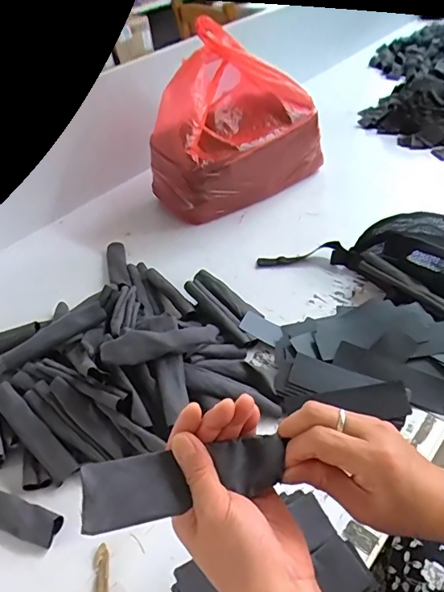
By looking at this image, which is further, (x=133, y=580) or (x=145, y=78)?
(x=145, y=78)

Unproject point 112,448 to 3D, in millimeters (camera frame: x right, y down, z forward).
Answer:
(-132, 183, 543)

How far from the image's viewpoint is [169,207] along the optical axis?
969 mm

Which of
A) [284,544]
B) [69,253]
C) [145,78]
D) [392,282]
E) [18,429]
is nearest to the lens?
[284,544]

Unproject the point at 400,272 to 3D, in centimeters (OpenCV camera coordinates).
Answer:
(27.6, -3.7, 69.7)

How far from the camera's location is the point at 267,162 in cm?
89.3

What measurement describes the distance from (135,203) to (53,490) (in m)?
0.63

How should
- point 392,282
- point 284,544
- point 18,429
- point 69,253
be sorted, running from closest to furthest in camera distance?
1. point 284,544
2. point 18,429
3. point 392,282
4. point 69,253

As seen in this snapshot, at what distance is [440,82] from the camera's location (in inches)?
41.51

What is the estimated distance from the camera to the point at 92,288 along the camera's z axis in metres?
0.81

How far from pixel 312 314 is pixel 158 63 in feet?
2.41

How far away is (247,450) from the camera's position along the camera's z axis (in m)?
0.33

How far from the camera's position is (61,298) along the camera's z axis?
31.81 inches

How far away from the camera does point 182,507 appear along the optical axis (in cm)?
30.4

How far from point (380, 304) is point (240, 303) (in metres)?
0.22

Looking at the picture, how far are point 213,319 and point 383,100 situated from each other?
885 mm

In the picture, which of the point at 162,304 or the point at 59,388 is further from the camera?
the point at 162,304

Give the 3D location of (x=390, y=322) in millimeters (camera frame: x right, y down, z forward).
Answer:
(234, 36, 626)

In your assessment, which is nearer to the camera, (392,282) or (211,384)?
(211,384)

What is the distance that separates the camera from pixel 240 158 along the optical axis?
33.36 inches

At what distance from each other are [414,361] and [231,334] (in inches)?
10.05

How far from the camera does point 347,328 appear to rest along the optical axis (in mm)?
639

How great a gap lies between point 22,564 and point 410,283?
0.62 metres
